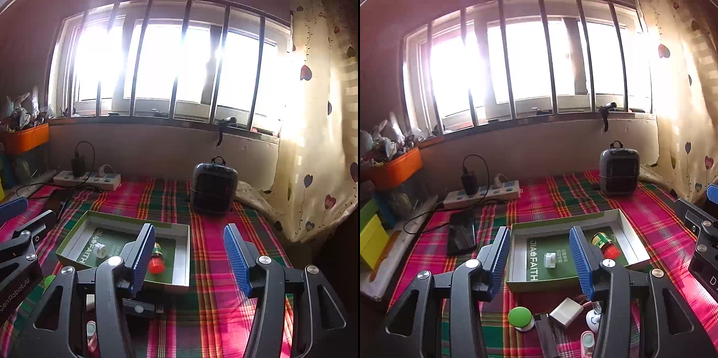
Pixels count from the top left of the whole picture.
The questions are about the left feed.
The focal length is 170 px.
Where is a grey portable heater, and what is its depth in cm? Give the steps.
Location: (214, 187)
Edges: (191, 182), (236, 188)
Size in pixels = √((236 − 191)² + (188 − 182)²) = 45 px
True size ≈ 11.9 cm
Distance from the camera = focal length × true size / size in pixels = 170 × 11.9 / 45 = 45.0 cm
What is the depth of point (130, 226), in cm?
35.4
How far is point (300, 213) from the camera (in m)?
0.477
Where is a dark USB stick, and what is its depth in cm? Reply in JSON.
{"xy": [143, 308], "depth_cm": 18.8}
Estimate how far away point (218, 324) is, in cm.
19.3
